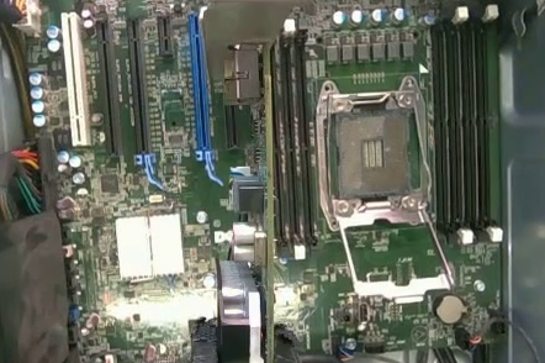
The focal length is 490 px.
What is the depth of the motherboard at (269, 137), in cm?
33.5
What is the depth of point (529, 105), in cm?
31.0
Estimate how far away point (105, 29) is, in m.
0.323
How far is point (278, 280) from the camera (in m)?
0.343
